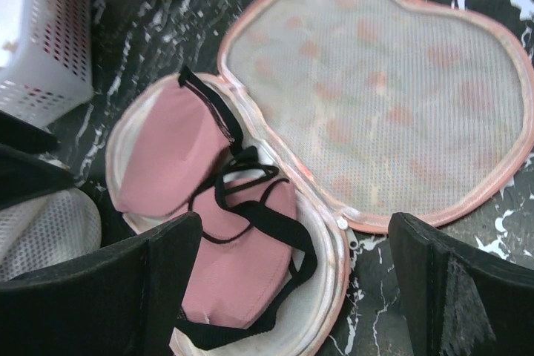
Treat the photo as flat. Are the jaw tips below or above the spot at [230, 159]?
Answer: The jaw tips appear below the spot at [230, 159] in the photo.
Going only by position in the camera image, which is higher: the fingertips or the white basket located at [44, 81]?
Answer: The white basket located at [44, 81] is higher in the camera image.
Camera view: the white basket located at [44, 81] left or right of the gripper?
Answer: That's left.
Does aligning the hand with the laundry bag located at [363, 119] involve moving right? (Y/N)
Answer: Y.
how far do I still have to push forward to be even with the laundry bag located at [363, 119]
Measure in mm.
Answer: Looks like 138mm.
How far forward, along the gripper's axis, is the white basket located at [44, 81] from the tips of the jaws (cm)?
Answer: 26.2cm.
